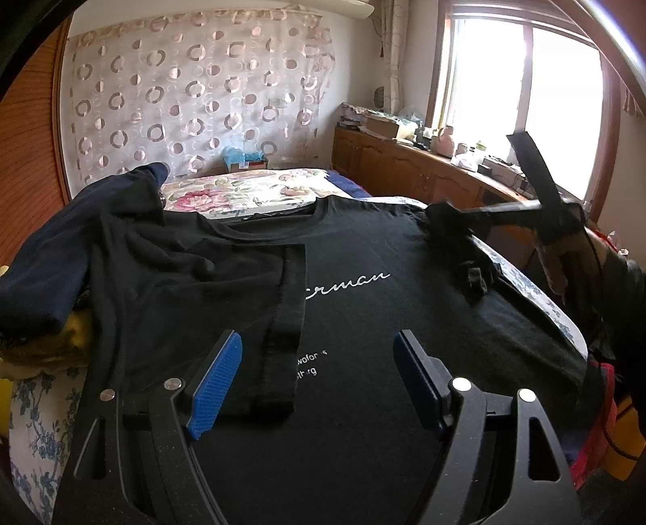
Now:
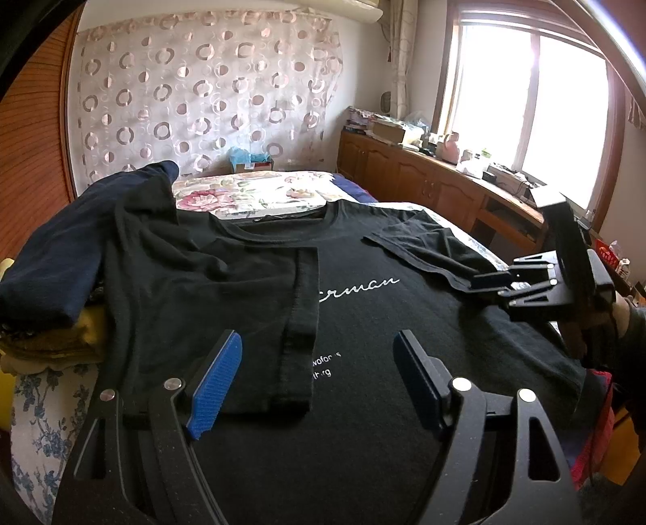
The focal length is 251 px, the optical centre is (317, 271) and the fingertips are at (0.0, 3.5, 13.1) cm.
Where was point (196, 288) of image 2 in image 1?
[181, 289]
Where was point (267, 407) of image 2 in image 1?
[249, 408]
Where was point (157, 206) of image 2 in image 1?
[142, 209]
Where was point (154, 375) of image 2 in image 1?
[140, 378]
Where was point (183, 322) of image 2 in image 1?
[167, 324]
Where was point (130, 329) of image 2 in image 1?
[116, 332]
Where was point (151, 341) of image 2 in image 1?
[135, 344]
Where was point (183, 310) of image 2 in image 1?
[167, 312]
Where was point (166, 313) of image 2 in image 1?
[150, 316]
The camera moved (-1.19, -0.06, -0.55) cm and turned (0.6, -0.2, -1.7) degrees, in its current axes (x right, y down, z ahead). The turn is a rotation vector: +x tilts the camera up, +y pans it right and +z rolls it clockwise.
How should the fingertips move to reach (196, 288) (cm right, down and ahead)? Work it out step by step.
Same point in image 1: (181, 289)
Lens distortion: too large to triangulate
Estimated depth: about 19.7 cm
Right of the camera: about -10.4 cm
Down from the camera: about 1.4 cm
Offset = (right, down, depth) - fingertips = (-10.4, 1.4, 19.7) - (0.0, 3.5, 13.1) = (-10.4, -2.1, 6.6) cm
If I closed now, would that point be between the fingertips? no
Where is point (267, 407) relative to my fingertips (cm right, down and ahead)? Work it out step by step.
Same point in image 1: (249, 408)
Lens distortion: too large to triangulate
Estimated depth: about 13.9 cm
Right of the camera: about -3.1 cm
Down from the camera: about 8.5 cm
Offset = (right, down, depth) - fingertips = (-3.1, 8.5, 13.9) - (0.0, 3.5, 13.1) = (-3.1, 5.0, 0.8) cm
If I closed now, would that point be between the fingertips? no
